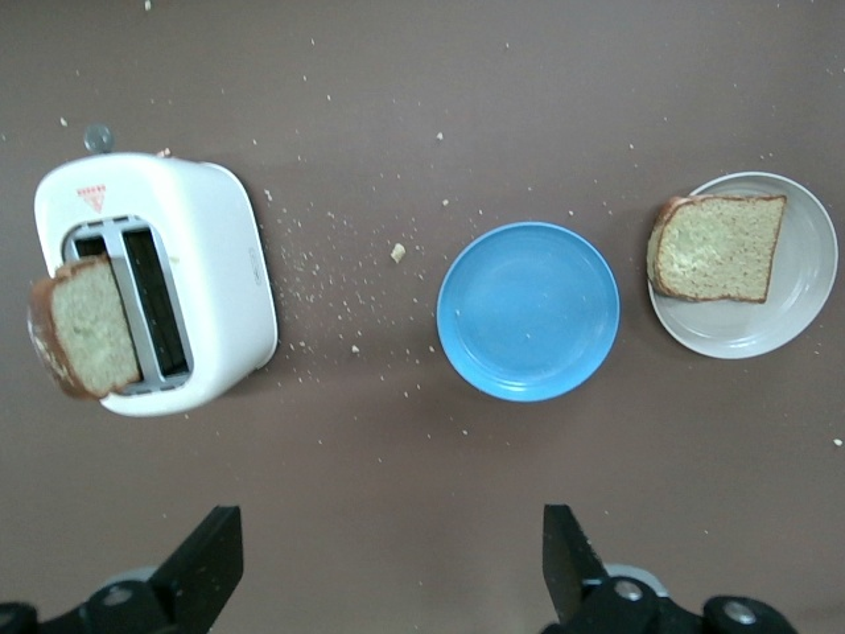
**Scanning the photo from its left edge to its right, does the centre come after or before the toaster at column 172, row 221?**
After

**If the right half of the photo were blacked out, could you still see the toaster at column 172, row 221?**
Yes

